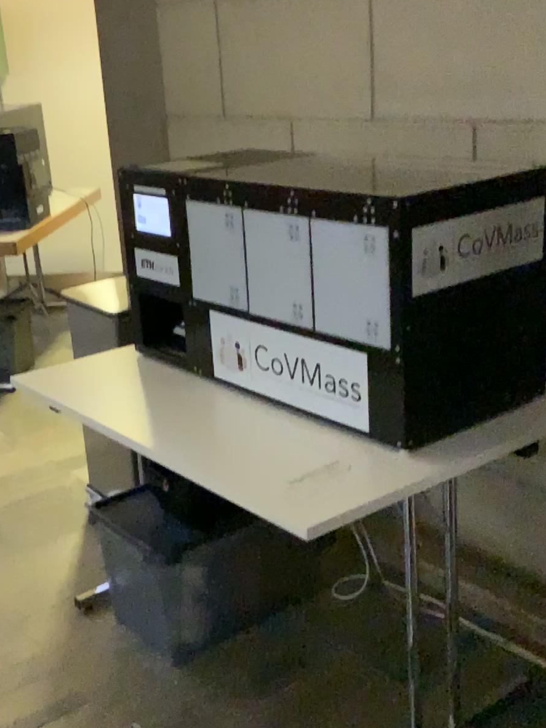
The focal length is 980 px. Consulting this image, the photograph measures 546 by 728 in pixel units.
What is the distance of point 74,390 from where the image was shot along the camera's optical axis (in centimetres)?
243

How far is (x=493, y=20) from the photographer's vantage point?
2538mm

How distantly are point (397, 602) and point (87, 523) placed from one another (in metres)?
0.89

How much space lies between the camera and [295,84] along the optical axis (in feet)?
10.5

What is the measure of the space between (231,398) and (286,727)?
0.77m

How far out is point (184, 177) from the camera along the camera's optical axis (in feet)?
7.71

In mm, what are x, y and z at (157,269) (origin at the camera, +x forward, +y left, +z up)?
(2556, 302, 246)

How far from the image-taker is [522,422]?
2.08 meters

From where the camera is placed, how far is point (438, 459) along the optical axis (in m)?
1.96

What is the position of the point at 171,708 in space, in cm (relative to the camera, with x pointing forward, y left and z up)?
(235, 24, -82)

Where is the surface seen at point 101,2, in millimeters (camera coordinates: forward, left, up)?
(3709, 652, 1379)

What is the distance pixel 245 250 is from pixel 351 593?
1.12 meters

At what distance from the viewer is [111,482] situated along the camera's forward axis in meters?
2.96

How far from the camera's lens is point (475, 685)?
2.40 metres

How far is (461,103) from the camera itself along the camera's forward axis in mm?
2695

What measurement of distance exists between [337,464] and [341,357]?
24 cm

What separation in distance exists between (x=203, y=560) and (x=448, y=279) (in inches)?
40.7
